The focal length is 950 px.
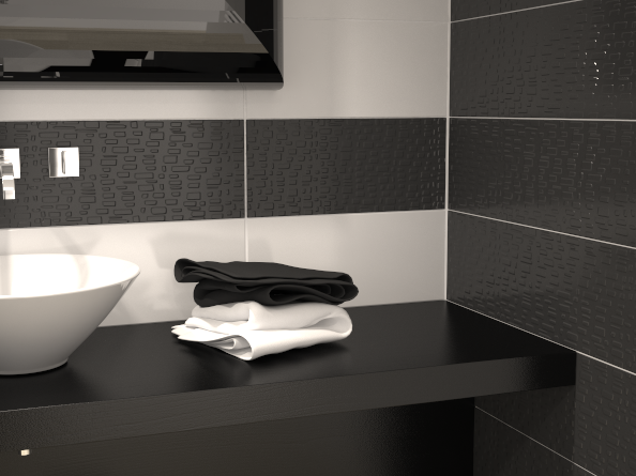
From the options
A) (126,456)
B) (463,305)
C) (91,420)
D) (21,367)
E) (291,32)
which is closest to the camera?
(91,420)

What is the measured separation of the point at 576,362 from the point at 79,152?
4.50ft

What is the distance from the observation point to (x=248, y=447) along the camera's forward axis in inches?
101

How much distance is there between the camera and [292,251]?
2.73m

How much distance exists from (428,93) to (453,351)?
34.2 inches

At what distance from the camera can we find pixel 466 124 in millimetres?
2759

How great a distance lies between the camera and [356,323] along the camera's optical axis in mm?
2610

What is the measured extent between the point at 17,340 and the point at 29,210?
0.56 m

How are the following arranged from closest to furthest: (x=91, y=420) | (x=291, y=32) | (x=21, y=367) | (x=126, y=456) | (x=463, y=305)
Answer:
(x=91, y=420) < (x=21, y=367) < (x=126, y=456) < (x=291, y=32) < (x=463, y=305)

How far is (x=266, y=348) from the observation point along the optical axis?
2212 millimetres

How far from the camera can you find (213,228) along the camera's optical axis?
264cm

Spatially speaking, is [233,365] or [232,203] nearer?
[233,365]

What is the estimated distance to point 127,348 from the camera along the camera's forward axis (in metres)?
2.34

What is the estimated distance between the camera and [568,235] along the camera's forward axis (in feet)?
7.65

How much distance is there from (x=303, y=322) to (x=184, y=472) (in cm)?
55

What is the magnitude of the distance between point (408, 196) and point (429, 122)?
0.75 feet

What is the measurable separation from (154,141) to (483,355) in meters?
1.03

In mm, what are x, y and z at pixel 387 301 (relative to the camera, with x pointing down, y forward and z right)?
(189, 2863, 207)

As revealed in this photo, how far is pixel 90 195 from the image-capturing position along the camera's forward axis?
2.51 meters

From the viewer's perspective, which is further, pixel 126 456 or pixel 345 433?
pixel 345 433

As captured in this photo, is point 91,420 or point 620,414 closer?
point 91,420

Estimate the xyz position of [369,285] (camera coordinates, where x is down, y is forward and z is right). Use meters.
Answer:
(0.14, 2.84, 0.15)

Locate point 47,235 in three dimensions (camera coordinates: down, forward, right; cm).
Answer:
(-1, 248, -71)
